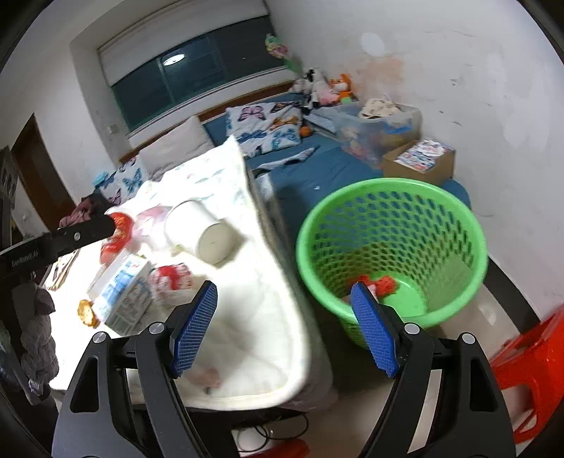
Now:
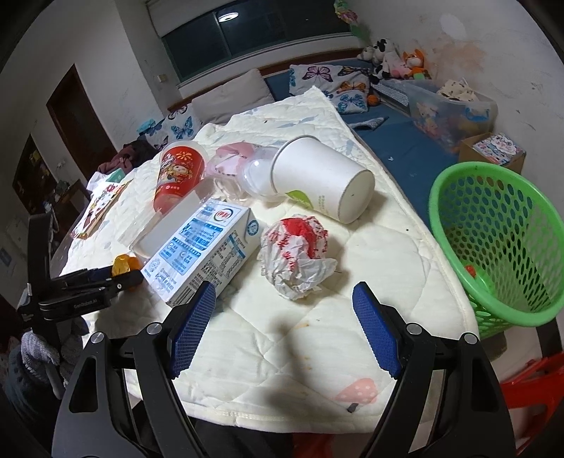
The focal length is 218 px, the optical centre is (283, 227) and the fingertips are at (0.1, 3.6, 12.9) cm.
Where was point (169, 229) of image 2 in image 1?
[108, 277]
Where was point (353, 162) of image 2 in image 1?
[209, 219]
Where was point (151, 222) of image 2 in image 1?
[98, 273]
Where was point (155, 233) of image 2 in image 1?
[100, 281]
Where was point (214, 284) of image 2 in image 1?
[133, 312]
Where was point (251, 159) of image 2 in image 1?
[158, 221]
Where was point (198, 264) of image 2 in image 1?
[120, 299]
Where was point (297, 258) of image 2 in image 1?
[163, 290]
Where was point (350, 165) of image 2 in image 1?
[208, 221]
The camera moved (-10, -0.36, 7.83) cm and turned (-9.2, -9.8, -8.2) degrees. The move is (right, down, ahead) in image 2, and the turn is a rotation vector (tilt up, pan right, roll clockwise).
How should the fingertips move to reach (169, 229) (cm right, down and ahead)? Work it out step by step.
Match in image 1: (108, 277)
Lens distortion: too large to triangulate
Depth ≈ 23.8 cm
Right of the camera ≈ -13.8 cm
Down from the camera ≈ 0.2 cm
From the fingertips = (right, down, depth) - fingertips = (-13.8, 0.2, 23.8) - (0.1, 3.6, 12.9) = (-13.9, -3.4, 10.9) cm
Between the fingers? no
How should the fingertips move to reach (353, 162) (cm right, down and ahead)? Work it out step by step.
Match in image 1: (209, 219)
Lens distortion: too large to triangulate
Depth ≈ 17.4 cm
Right of the camera ≈ 6.0 cm
Down from the camera ≈ -5.6 cm
From the fingertips = (right, down, depth) - fingertips = (6.0, -5.6, 17.4) - (0.1, 3.6, 12.9) = (5.9, -9.2, 4.5) cm
Between the fingers? no
